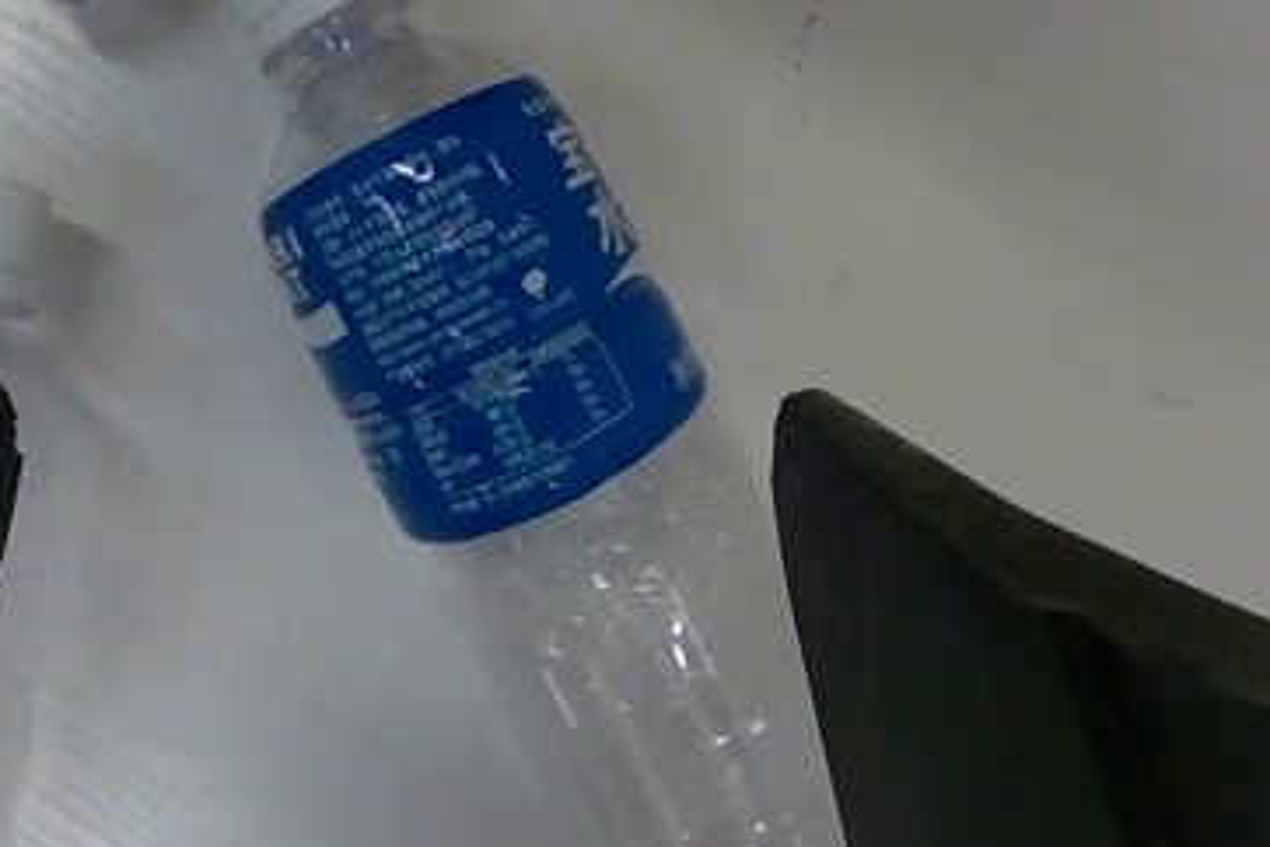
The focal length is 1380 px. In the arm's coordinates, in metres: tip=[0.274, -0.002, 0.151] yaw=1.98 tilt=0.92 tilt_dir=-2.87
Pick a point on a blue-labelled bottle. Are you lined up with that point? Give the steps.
Blue-labelled bottle: pixel (516, 372)
Spot straight below the gripper: (316, 372)
Gap right in the image ≈ 0.030 m
Gap up in the image ≈ 0.001 m
Image right, in the arm's axes = (cos(yaw), sin(yaw)) = (cos(1.98), sin(1.98)) = (-0.398, 0.917)
Image up, in the arm's axes = (-sin(yaw), cos(yaw)) = (-0.917, -0.398)
Move = gap right · image right + gap up · image up = 0.030 · (-0.398, 0.917) + 0.001 · (-0.917, -0.398) = (-0.013, 0.027) m
Goal = tip + move = (0.274, -0.002) + (-0.013, 0.027) = (0.261, 0.025) m
Length of the move = √((-0.013)² + 0.027²) = 0.030 m
Lined up (within 0.02 m)? 0.030 ≥ 0.02, so no
